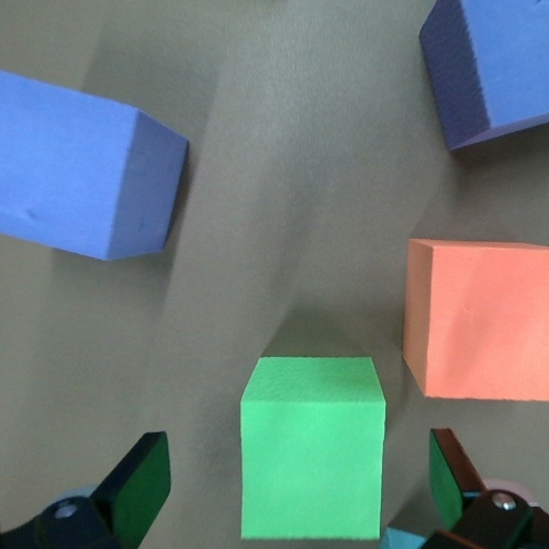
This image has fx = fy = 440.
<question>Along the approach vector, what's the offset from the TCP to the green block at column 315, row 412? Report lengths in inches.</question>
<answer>0.7</answer>
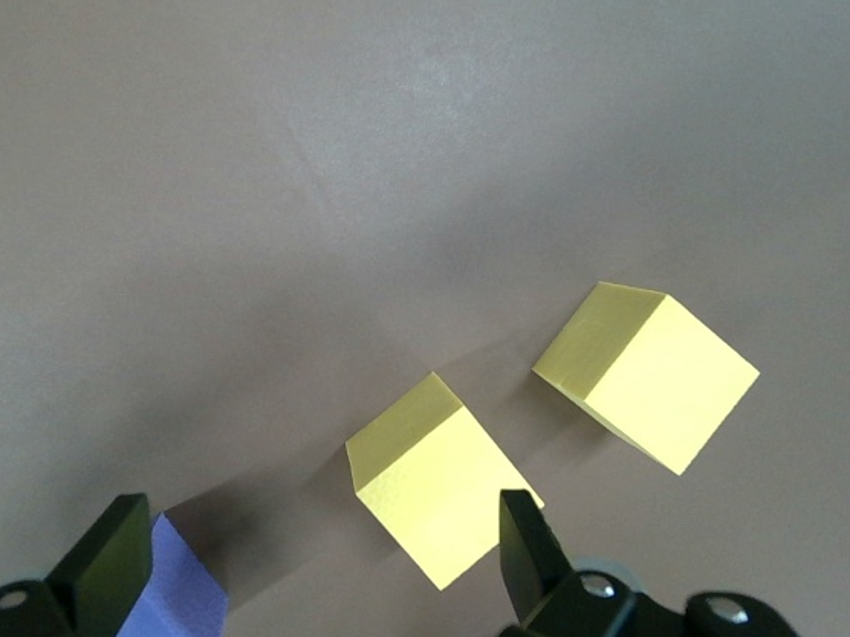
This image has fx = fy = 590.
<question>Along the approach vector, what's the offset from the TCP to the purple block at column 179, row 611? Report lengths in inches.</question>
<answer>3.6</answer>
